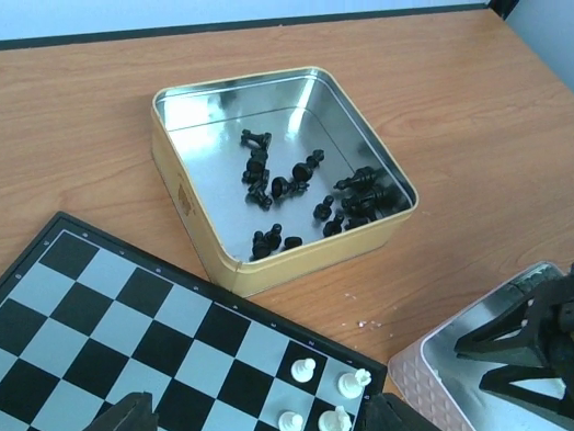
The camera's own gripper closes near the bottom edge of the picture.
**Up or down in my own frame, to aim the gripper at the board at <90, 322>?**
Down

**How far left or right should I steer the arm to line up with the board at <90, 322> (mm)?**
Left by 119 millimeters

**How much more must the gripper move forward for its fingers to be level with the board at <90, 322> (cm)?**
18.0 centimeters

